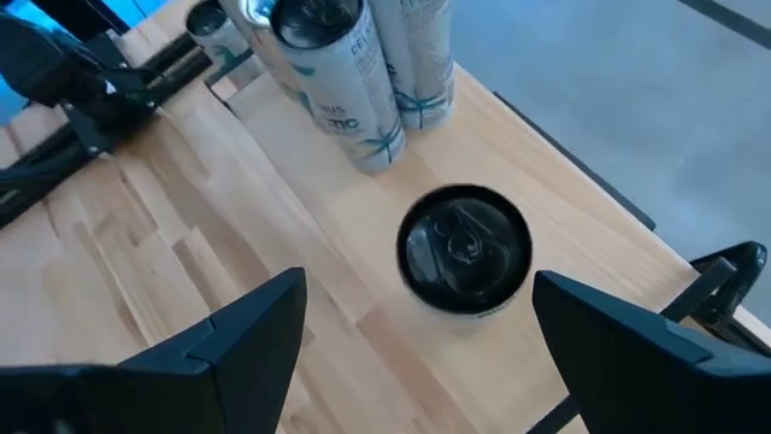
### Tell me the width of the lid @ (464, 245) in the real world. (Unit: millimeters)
54

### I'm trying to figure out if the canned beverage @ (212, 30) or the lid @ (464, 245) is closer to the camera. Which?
lid

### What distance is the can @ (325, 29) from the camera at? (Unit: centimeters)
21

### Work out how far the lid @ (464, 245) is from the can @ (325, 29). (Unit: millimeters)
139

